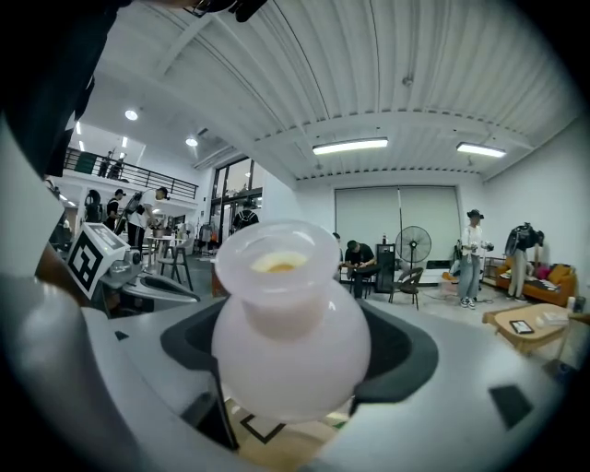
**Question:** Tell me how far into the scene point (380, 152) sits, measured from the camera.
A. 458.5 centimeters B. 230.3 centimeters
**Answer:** B.

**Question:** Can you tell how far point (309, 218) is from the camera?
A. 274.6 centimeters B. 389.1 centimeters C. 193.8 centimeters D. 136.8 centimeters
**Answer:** B.

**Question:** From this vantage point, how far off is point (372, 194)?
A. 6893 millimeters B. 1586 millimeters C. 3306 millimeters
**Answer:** C.

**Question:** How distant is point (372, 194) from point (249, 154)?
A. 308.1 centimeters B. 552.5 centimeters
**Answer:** A.

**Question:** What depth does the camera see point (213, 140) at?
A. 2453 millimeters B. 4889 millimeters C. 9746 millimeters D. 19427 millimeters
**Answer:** B.

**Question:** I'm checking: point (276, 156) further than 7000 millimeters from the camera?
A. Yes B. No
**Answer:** B.

